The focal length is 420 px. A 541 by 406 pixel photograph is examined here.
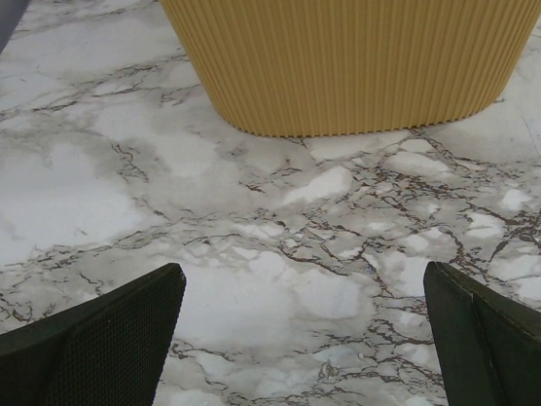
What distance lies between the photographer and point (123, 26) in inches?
13.84

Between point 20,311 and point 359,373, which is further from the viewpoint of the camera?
point 20,311

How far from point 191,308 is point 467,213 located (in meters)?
0.149

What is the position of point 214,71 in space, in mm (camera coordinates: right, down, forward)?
(-29, -70, 233)

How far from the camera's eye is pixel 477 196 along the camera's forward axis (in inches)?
8.46

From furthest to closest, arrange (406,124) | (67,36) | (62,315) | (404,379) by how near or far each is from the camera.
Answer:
(67,36), (406,124), (404,379), (62,315)

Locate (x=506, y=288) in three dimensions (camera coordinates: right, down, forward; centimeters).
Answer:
(11.2, 4.1, 18.6)

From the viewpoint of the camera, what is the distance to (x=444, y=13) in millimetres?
184

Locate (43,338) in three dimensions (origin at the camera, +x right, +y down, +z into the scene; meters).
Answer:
(-0.044, 0.026, 0.086)

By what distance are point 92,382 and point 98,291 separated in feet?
0.464

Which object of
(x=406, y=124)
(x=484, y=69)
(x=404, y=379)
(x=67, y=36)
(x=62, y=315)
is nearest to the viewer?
(x=62, y=315)

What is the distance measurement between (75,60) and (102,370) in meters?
0.298

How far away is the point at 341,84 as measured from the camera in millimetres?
221

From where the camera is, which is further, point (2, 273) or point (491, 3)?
point (2, 273)

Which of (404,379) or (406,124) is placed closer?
(404,379)

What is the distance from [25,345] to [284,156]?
0.614 ft

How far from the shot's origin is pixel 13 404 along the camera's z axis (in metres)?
0.071

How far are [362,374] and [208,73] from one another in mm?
173

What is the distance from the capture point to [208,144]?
268mm

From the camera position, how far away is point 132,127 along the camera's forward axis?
0.288 meters

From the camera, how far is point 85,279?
232 millimetres

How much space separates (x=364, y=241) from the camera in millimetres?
213

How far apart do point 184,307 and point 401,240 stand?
0.114 meters
